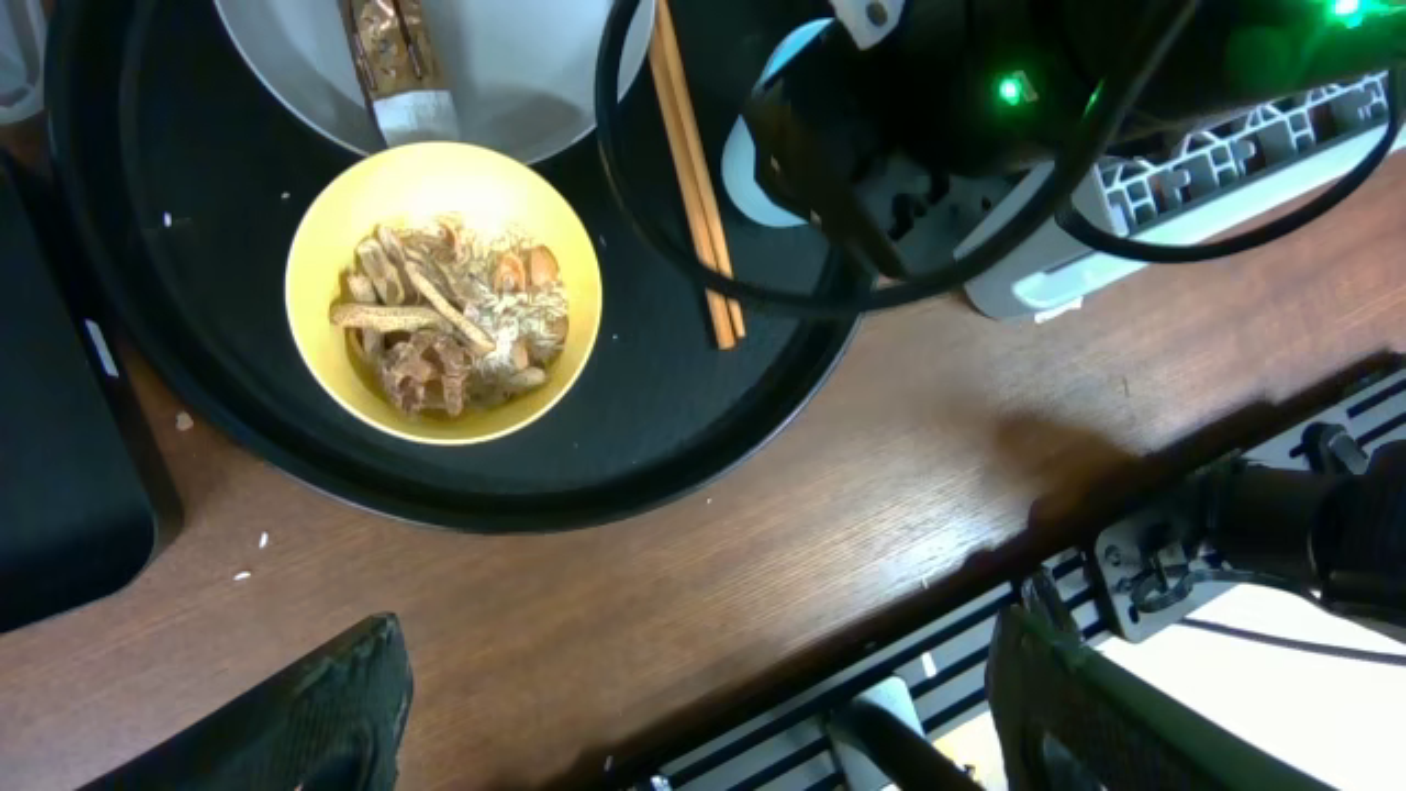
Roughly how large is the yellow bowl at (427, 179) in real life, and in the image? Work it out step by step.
Physical size ≈ 12.1 cm
Opposite edges: (286, 294), (600, 294)
Size in the image = 600 - 286 = 314 px
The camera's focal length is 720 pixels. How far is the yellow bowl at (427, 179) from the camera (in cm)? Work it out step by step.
Depth = focal length × physical size / size in the image = 720 × 12.1 / 314 = 27.7 cm
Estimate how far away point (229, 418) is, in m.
0.29
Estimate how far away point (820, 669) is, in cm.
37.4
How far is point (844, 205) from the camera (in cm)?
19.4
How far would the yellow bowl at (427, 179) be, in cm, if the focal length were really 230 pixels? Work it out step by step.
Depth = focal length × physical size / size in the image = 230 × 12.1 / 314 = 8.9 cm
